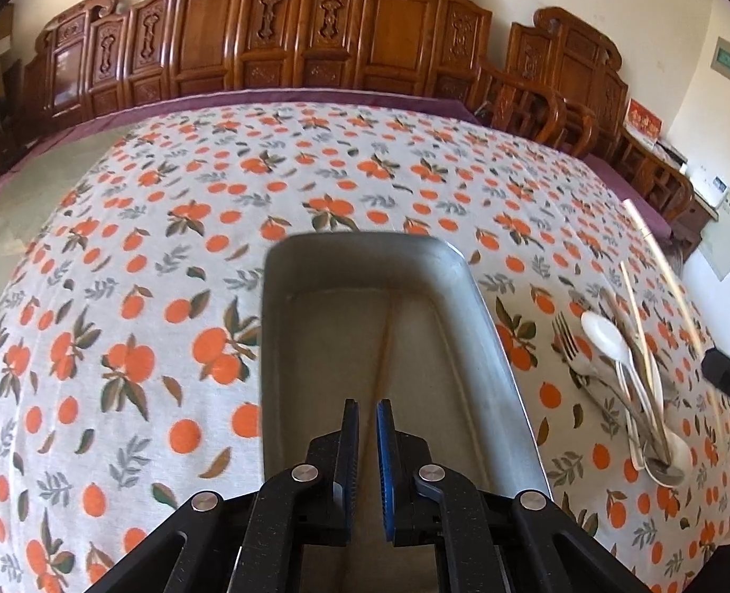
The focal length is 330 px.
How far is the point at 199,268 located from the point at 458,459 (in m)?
0.23

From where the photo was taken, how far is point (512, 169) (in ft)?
1.50

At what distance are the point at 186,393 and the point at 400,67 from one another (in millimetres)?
1243

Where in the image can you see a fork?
(567, 340)

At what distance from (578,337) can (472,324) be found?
141mm

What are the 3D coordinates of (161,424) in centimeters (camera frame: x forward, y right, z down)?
(15.5, -12.2, 7.2)

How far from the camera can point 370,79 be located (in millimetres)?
1005

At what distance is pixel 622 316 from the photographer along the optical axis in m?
0.28

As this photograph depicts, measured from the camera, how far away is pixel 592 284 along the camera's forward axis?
30.2 cm

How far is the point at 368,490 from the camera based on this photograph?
15.1cm

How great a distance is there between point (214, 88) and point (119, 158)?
83.6 cm

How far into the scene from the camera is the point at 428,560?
0.13m

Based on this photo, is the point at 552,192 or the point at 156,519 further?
the point at 552,192

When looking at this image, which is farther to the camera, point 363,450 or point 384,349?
point 384,349

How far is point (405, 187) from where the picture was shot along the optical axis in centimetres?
34.9

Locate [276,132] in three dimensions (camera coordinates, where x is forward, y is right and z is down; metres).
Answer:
(0.419, -0.128, -0.242)

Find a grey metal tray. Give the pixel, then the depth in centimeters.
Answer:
(492, 341), 16.4 centimeters

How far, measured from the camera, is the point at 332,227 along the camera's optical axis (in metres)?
0.29

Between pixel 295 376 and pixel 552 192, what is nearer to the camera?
pixel 295 376
